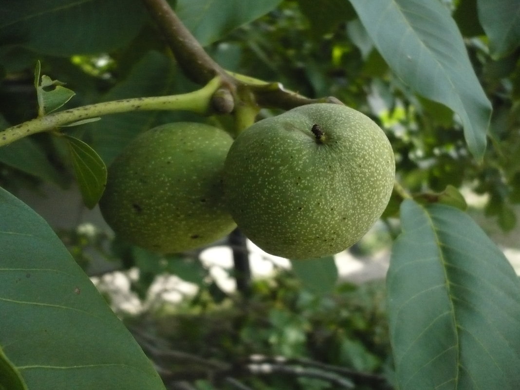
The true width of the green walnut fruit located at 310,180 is 0.047 m.
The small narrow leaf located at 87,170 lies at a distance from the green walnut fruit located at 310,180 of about 0.062 m.
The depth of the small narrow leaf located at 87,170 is 0.208 m.
